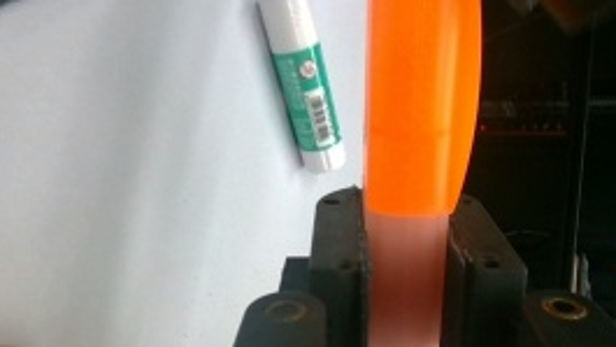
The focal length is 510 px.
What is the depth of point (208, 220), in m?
0.231
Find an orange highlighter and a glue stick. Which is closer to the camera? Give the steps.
Orange highlighter: pixel (426, 22), depth ~ 7.3 cm
Glue stick: pixel (284, 10), depth ~ 24.2 cm
Depths: 7.3 < 24.2
Answer: orange highlighter
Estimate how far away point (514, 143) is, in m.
1.758
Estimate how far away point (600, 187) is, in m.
1.597
